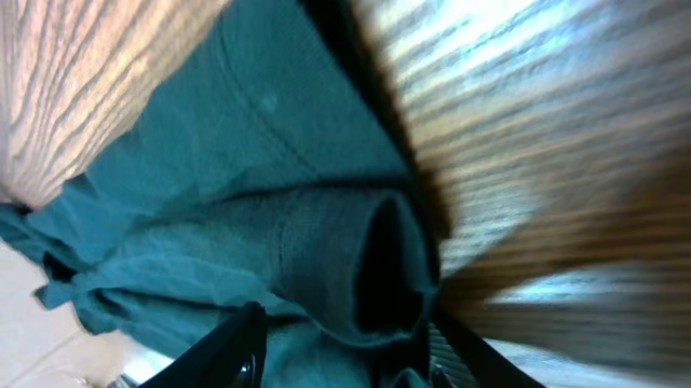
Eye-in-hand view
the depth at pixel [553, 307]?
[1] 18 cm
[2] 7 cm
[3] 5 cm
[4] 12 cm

2

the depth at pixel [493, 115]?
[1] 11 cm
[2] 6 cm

2

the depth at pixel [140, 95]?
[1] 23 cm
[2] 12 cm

2

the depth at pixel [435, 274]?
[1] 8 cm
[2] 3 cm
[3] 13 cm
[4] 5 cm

1

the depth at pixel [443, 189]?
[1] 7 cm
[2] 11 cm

1

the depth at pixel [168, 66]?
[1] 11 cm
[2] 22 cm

1

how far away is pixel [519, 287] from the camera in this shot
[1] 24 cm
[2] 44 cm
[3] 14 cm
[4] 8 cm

4

